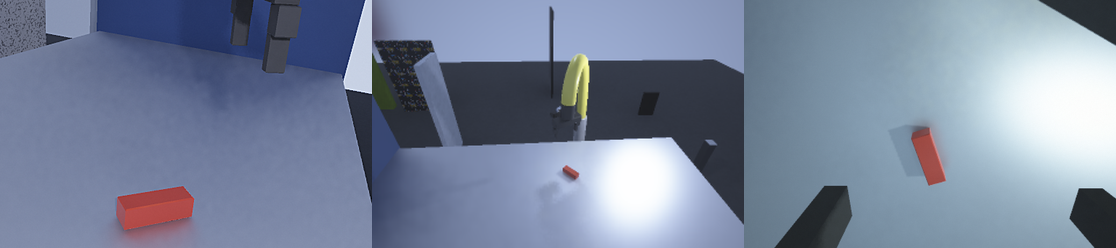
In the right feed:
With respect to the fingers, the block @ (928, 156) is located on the left.
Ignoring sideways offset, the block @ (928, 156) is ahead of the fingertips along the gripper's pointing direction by 17.9 cm.
